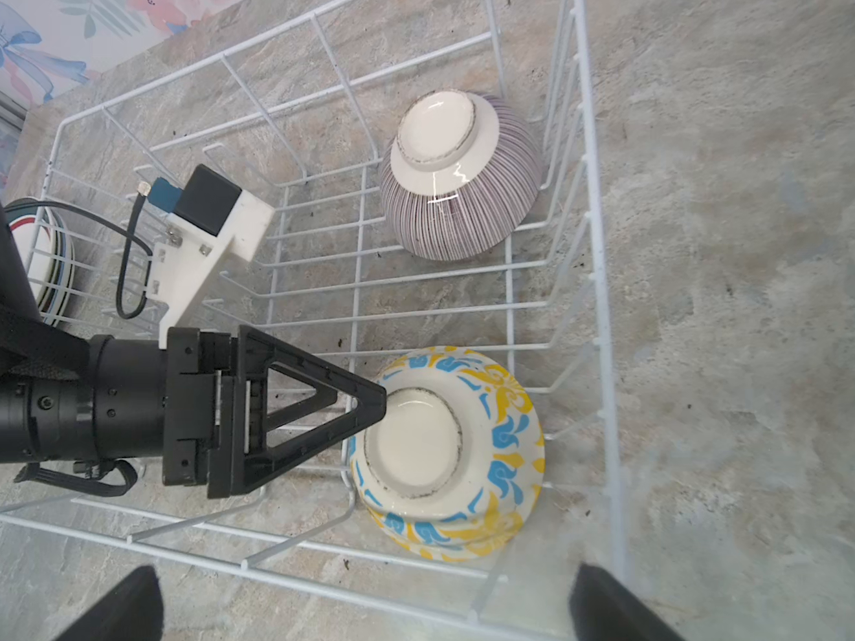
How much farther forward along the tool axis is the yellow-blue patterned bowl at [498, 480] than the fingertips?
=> The approach-axis offset between the TCP and the yellow-blue patterned bowl at [498, 480] is 10.1 centimetres.
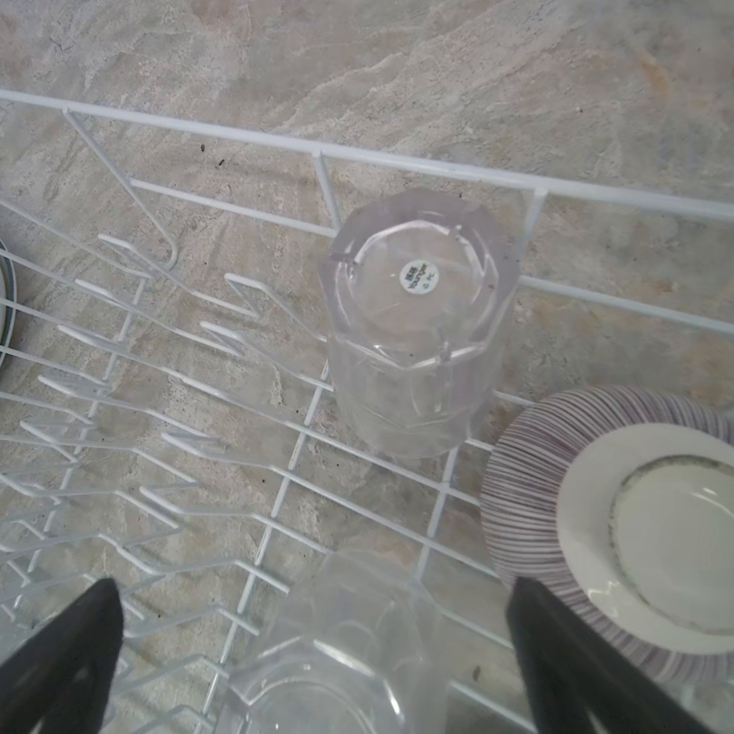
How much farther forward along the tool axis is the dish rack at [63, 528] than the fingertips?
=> The approach-axis offset between the TCP and the dish rack at [63, 528] is 15.5 centimetres.
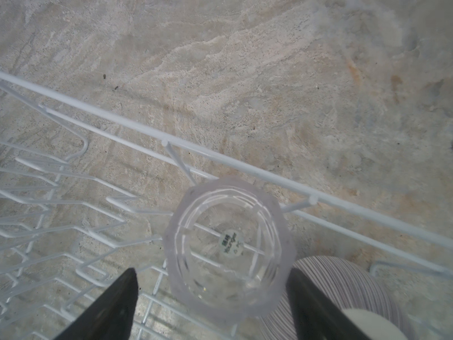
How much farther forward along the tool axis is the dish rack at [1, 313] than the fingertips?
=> The approach-axis offset between the TCP and the dish rack at [1, 313] is 7.0 centimetres.
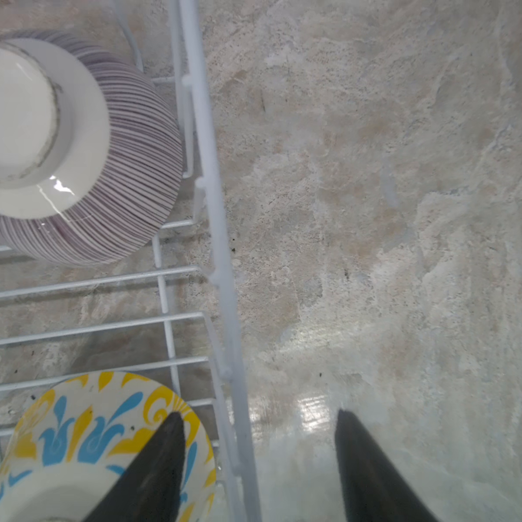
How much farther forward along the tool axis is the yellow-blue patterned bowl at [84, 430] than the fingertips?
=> The approach-axis offset between the TCP and the yellow-blue patterned bowl at [84, 430] is 3.2 centimetres.
